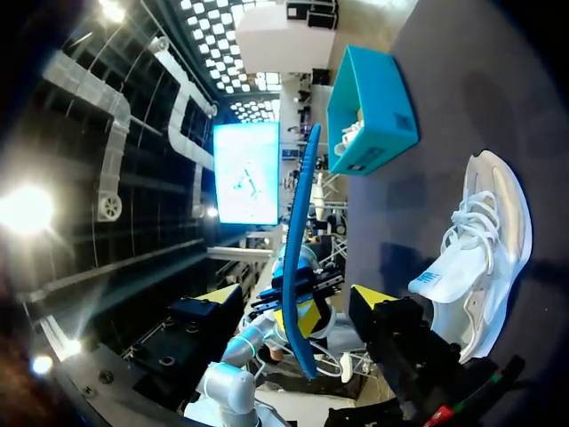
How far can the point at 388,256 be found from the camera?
0.490m

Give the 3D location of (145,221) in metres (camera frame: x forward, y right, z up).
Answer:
(3.860, -4.109, -0.087)

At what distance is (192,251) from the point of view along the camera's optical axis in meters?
5.821

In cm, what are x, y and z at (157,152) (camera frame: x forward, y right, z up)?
(400.7, -396.0, 188.4)

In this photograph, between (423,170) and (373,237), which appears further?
(373,237)

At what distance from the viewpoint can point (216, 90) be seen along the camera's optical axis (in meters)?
5.401

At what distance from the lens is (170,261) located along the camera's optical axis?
15.715 feet

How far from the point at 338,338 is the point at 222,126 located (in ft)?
6.604

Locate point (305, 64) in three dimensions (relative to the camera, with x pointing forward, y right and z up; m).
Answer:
(4.143, 0.251, 4.549)

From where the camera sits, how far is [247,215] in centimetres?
187.9

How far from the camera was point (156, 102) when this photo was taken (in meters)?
3.436

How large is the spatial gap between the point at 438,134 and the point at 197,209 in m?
6.915

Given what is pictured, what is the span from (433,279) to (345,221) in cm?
359.8

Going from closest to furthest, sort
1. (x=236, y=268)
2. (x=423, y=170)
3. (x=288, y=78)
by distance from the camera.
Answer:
(x=423, y=170) → (x=288, y=78) → (x=236, y=268)

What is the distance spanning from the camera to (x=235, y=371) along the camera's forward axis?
1.080 ft

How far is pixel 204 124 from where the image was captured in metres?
5.732

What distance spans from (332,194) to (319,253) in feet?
7.218

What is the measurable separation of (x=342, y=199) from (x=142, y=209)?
16.835 ft

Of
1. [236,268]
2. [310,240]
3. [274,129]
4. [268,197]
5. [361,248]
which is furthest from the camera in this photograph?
[236,268]

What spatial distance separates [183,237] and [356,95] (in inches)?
251.60

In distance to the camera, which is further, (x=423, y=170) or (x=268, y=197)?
(x=268, y=197)

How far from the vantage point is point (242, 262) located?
722.0cm

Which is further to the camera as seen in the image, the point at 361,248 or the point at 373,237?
the point at 361,248
